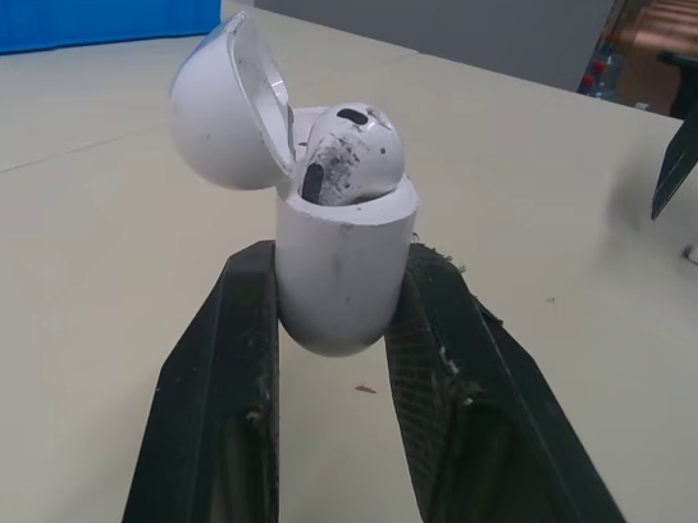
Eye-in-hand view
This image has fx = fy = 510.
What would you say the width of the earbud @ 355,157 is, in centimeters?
1.4cm
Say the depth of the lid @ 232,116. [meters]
0.063m
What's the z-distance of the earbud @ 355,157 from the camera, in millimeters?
67mm
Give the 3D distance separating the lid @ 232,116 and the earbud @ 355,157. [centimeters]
1.7cm
